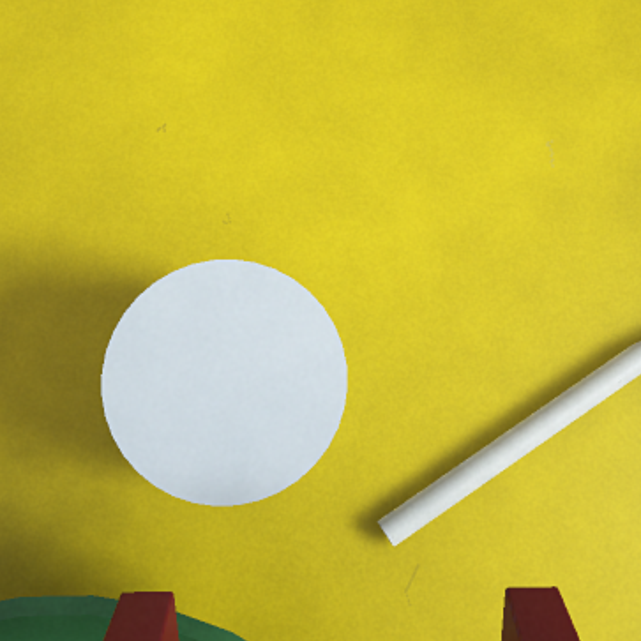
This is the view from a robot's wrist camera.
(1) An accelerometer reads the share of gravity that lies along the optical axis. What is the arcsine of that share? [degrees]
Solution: 83
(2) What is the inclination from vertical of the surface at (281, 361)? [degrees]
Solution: 90
